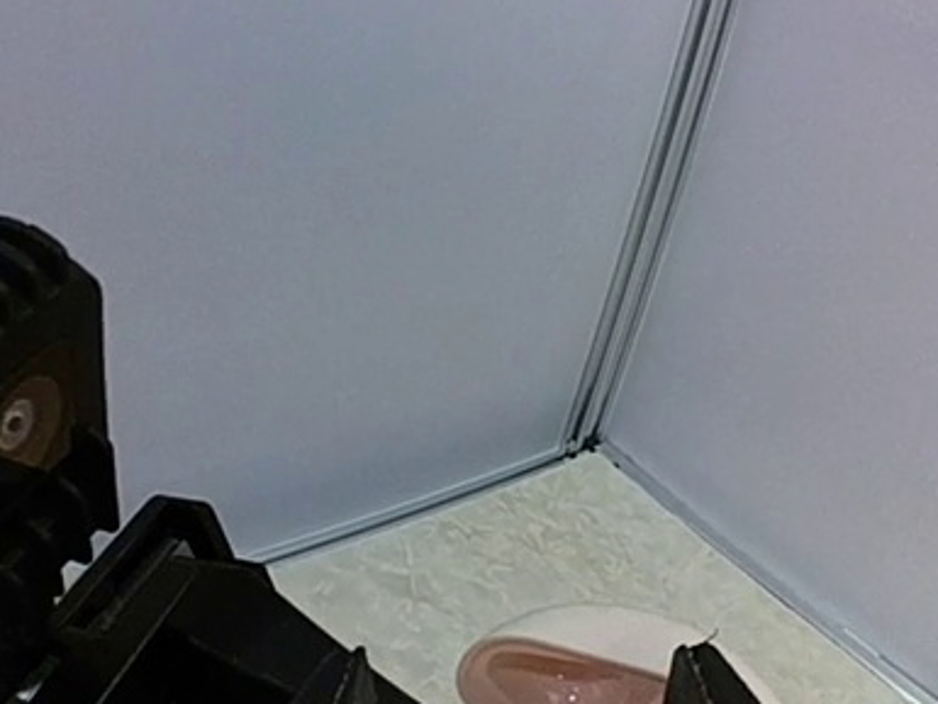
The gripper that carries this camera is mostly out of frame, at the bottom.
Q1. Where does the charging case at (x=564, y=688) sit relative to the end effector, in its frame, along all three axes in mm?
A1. Getting the fingertips onto the charging case at (x=564, y=688) requires moving 6 mm right, 9 mm down and 6 mm forward.

